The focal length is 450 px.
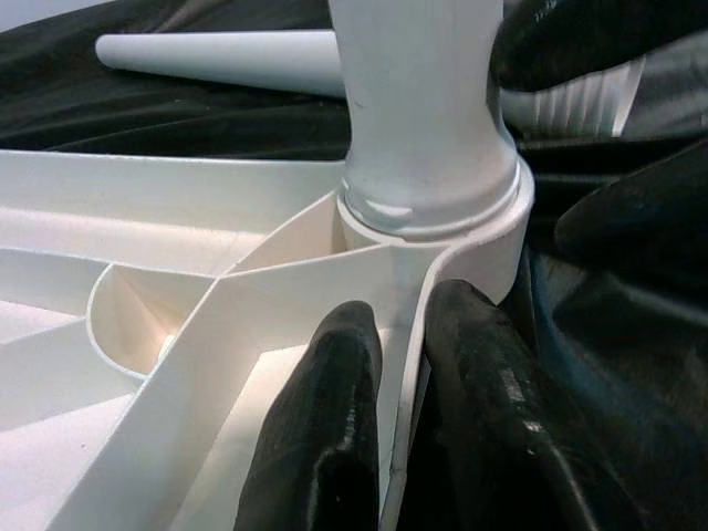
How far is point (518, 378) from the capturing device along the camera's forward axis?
6.1cm

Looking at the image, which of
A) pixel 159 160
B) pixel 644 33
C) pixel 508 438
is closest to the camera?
pixel 508 438

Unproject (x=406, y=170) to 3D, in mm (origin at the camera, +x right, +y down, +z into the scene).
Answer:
(12, -24, 115)

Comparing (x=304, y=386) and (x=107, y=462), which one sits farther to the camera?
(x=107, y=462)

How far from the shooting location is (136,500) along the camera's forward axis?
0.106 metres

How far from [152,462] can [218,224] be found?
12.7 cm

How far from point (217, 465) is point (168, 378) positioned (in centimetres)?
3.0

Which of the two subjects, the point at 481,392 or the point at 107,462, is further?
the point at 107,462

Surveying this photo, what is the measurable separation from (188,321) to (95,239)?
14.7cm

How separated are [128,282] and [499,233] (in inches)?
4.76

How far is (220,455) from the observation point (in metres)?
0.128

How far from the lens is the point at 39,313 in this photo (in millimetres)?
188

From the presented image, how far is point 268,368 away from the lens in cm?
14.6

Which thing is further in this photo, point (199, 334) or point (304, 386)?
point (199, 334)

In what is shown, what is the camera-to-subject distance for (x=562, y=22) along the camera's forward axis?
3.50 inches

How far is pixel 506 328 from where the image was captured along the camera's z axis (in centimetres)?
7.3

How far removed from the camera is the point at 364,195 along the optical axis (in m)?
0.127

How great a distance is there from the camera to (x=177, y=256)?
0.209 metres

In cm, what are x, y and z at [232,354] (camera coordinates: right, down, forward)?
(-3.9, 2.8, 14.0)

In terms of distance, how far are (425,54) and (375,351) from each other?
0.064m

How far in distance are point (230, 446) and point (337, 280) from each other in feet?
0.187

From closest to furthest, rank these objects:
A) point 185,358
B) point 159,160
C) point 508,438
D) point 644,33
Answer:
1. point 508,438
2. point 644,33
3. point 185,358
4. point 159,160

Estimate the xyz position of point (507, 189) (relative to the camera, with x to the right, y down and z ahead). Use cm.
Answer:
(4.0, -2.0, 11.9)
